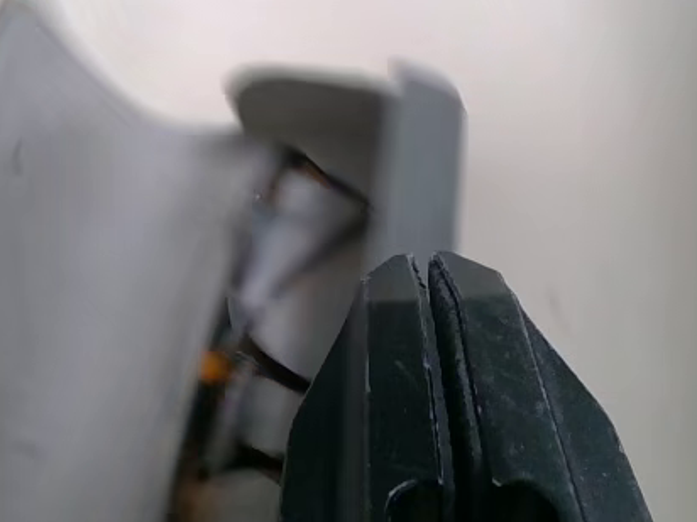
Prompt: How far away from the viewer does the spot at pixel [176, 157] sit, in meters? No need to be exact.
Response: 0.17 m

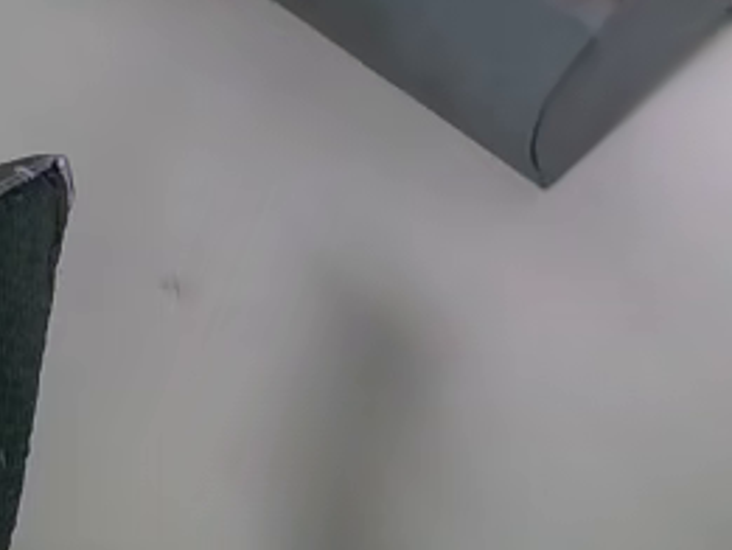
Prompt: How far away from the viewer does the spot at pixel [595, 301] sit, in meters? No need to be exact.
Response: 0.18 m

